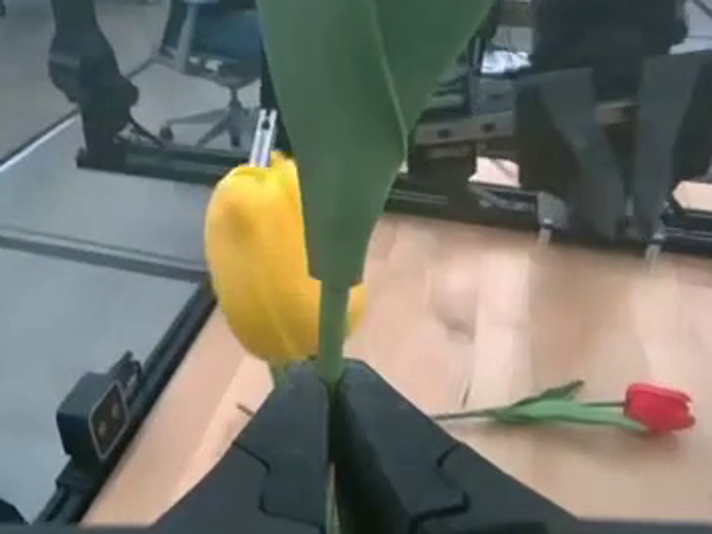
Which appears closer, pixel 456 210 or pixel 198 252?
pixel 456 210

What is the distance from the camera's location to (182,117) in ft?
9.545

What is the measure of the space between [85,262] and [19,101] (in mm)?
1654

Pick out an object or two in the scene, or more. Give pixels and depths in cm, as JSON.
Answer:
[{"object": "broad leaf", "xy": [366, 47], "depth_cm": 9.0}]

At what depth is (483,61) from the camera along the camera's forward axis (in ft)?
0.991

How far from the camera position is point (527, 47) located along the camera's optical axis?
297mm

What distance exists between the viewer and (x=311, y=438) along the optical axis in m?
0.074

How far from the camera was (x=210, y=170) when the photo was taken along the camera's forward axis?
0.799 m

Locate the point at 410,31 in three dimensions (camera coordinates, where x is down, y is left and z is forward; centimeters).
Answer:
(-3.2, -0.7, 9.3)

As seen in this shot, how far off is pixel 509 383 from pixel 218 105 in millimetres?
2438

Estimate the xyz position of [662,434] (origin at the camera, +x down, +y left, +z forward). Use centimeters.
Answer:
(12.4, -22.3, 51.9)

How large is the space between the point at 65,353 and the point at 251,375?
1.322 metres

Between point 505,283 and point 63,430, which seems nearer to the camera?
point 63,430

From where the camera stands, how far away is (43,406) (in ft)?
4.901

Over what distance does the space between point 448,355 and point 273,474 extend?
0.516 meters

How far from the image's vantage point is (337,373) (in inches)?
3.82

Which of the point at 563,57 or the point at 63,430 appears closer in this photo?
the point at 563,57

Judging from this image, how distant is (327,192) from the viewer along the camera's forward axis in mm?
99
